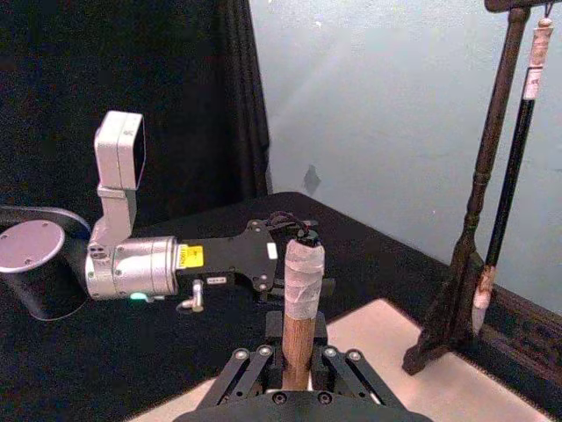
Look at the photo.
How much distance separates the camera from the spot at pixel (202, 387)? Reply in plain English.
From where the picture was taken, the spot at pixel (202, 387) is about 35.9 centimeters away.
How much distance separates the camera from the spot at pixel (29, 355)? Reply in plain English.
From where the picture was taken, the spot at pixel (29, 355) is about 41.5 centimeters away.
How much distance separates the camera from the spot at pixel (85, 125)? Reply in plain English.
From where the picture was taken, the spot at pixel (85, 125) is about 76.0 centimeters away.
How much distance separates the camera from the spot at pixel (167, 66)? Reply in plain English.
From where the picture was taken, the spot at pixel (167, 66) is about 81.3 centimeters away.
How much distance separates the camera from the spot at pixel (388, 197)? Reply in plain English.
From where the picture was taken, the spot at pixel (388, 197) is about 61.6 centimeters away.
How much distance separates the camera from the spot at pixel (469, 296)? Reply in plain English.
From where the picture was taken, the spot at pixel (469, 296) is about 32.4 centimeters away.
